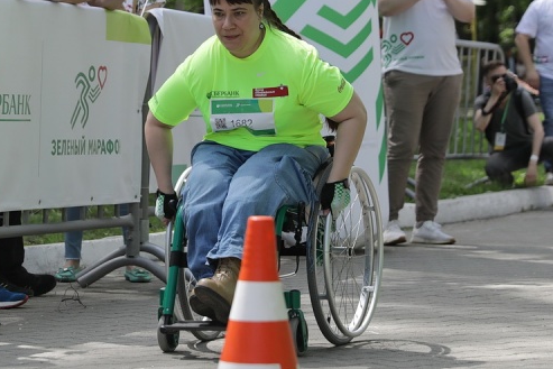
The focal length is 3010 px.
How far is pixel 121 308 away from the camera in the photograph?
15336mm

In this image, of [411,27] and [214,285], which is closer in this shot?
[214,285]

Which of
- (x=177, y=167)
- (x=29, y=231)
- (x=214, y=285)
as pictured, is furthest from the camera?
(x=177, y=167)

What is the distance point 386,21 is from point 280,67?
8.50 m

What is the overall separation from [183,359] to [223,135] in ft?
4.02

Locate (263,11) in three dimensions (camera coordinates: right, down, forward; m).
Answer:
(-0.06, -0.75, 13.00)

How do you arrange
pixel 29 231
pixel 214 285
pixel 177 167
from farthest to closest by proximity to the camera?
pixel 177 167, pixel 29 231, pixel 214 285

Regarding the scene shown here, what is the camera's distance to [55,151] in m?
15.7

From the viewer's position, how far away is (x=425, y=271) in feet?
60.5

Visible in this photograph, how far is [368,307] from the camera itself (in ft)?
43.3

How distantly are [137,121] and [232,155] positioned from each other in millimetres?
4602

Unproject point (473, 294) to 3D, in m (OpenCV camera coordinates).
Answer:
(1.07, 0.59, 16.29)

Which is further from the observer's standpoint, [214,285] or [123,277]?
[123,277]

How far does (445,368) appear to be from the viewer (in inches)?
458

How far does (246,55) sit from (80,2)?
3.41 meters

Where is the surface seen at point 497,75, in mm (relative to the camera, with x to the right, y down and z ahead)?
(2127, -1048, 28995)

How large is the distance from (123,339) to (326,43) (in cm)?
599

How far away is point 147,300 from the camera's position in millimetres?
16089

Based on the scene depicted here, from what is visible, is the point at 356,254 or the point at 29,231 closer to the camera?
the point at 356,254

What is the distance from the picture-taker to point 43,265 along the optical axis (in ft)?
58.9

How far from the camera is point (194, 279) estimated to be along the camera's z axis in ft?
40.0

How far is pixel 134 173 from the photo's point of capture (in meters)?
17.0

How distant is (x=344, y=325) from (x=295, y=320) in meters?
0.62
